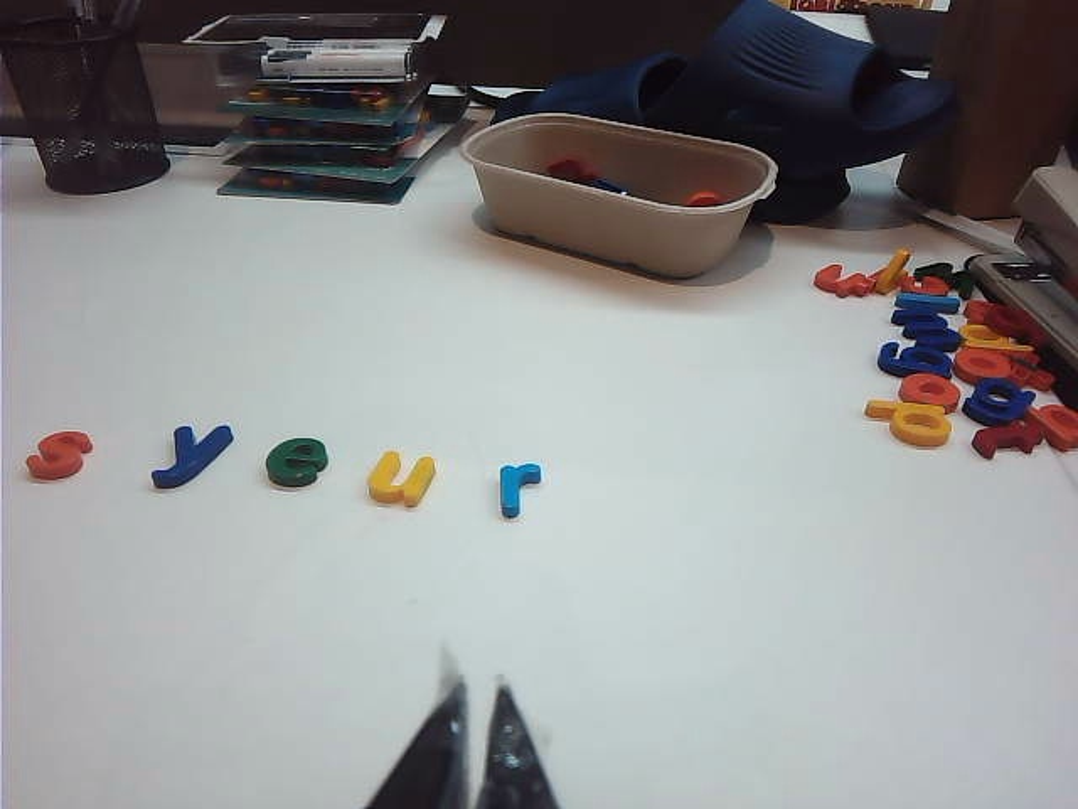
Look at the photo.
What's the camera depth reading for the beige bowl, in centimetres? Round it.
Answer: 42
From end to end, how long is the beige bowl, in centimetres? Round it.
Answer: 16
